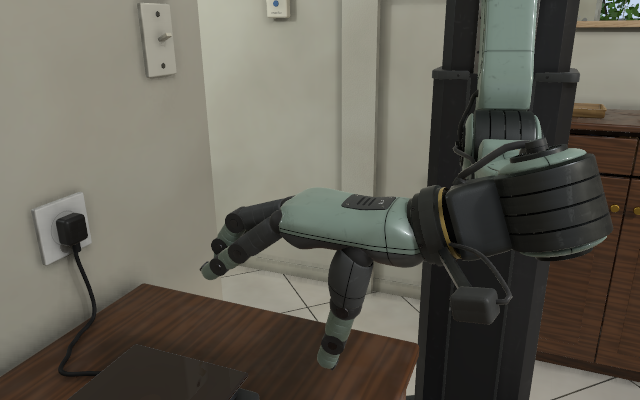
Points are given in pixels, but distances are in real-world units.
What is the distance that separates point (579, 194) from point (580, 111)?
1503 millimetres

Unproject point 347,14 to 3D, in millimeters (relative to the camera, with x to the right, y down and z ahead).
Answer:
(112, -753, 2051)

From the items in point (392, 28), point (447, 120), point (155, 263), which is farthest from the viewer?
point (392, 28)

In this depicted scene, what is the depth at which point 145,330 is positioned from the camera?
744 millimetres

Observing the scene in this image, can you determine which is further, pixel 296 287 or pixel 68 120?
pixel 296 287

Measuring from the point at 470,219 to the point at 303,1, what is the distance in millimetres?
1973

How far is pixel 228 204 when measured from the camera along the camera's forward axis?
8.629 feet

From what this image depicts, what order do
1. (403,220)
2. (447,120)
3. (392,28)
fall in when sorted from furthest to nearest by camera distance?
(392,28) → (447,120) → (403,220)

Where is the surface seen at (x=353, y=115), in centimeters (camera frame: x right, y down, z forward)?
(14.4, -36.3, 217.5)

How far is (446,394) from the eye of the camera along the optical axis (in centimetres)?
119.2

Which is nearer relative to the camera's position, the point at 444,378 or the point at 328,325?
the point at 328,325

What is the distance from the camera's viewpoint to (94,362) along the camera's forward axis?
0.675 meters

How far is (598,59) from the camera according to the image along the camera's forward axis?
5.903ft

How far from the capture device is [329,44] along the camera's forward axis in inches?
85.03

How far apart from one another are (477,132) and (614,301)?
1.387 meters

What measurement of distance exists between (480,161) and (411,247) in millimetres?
84

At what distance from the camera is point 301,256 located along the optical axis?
255.5cm

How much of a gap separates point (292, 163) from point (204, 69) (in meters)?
0.623

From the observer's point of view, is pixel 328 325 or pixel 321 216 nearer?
pixel 321 216

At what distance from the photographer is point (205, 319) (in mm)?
770

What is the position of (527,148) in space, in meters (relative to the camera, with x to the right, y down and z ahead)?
(0.153, -0.038, 0.372)

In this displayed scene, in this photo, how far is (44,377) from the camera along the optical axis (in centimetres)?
64.7

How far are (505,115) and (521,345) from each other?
24.39 inches
